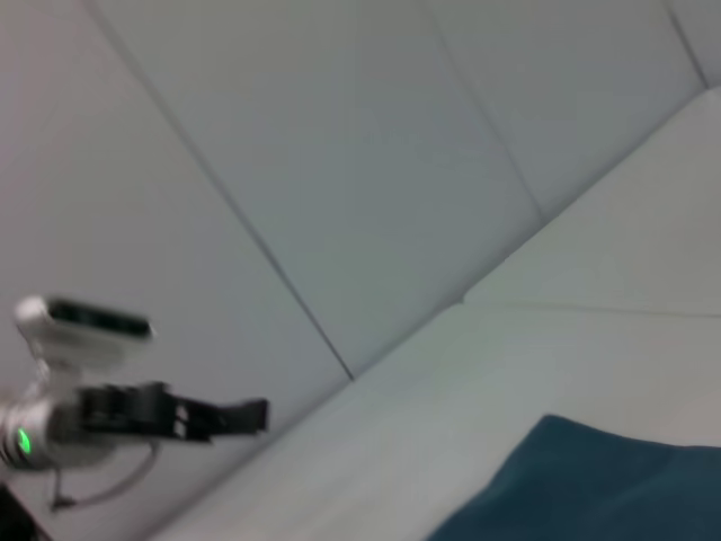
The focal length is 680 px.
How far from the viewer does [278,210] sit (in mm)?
905

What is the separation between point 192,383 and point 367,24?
0.541 metres

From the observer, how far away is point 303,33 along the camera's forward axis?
0.917 m

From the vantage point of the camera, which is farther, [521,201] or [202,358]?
[521,201]

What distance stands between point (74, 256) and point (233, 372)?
23.6 cm

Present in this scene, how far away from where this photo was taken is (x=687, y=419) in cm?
48.6

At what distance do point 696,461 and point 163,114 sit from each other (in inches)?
26.96

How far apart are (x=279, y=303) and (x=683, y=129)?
676 mm

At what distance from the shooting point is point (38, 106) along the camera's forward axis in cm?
78.2

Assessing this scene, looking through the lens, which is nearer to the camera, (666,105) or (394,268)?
(394,268)

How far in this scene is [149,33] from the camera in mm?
831

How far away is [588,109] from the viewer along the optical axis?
109.9 cm

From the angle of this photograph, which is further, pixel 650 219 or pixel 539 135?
pixel 539 135

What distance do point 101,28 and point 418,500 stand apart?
2.087 ft

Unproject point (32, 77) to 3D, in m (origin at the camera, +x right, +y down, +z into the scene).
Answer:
(-0.378, -0.222, 0.778)

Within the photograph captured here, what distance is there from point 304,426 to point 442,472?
1.030 feet

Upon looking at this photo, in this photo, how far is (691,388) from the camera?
51.4 cm

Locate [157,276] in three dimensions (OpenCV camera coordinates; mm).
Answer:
(-256, 4, 836)

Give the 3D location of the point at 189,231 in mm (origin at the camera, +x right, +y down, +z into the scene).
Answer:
(-220, -52, 852)

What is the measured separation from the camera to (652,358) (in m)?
0.575

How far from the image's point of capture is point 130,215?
0.823 metres
